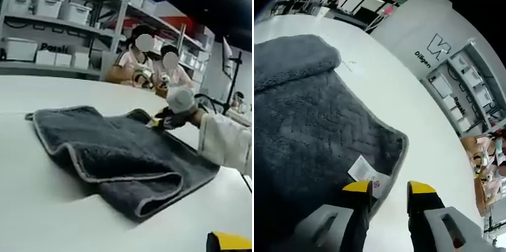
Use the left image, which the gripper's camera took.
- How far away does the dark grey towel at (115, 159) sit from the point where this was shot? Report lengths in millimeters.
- 284 mm
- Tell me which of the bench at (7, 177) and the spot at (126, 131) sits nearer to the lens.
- the bench at (7, 177)
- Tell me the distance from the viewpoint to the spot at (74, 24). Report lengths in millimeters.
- 2076 mm
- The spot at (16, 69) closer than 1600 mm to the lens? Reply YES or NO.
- NO
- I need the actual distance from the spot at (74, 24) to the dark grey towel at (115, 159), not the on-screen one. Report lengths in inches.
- 89.0 in
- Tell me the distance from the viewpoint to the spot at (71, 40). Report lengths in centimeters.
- 278.1 cm
